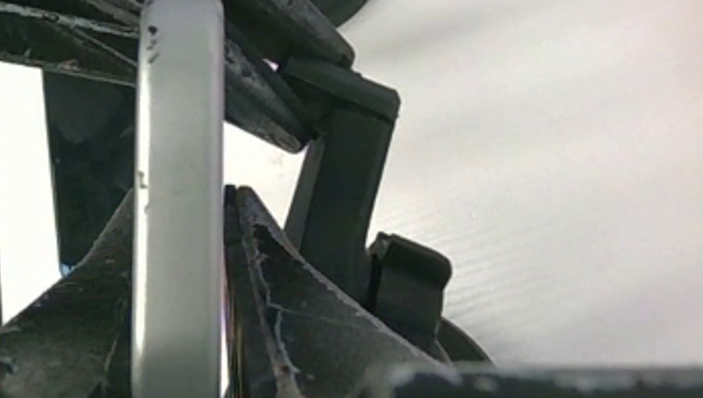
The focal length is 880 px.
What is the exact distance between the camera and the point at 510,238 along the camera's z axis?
0.371 meters

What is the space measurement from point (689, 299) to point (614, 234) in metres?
0.034

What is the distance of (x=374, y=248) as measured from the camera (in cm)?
15.7

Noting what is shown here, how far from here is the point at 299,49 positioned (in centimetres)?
15.1

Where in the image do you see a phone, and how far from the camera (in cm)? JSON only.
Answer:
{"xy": [179, 82], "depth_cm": 7.8}

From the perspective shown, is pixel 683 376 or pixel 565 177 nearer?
pixel 683 376

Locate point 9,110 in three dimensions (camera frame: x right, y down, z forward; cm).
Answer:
(-18.1, -4.6, 44.1)

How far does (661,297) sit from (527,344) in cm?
5.2

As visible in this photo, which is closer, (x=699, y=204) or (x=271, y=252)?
(x=271, y=252)

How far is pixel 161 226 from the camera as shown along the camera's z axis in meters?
0.075

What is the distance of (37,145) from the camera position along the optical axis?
16.81 inches

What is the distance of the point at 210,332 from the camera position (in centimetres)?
7.6

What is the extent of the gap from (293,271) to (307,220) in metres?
0.045

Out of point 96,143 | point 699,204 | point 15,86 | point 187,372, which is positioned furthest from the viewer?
point 15,86

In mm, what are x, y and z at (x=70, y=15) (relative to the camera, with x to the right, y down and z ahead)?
(-47, -31, 140)

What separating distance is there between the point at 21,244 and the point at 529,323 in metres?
0.231

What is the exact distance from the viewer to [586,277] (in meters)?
0.361

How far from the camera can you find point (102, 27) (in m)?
0.147
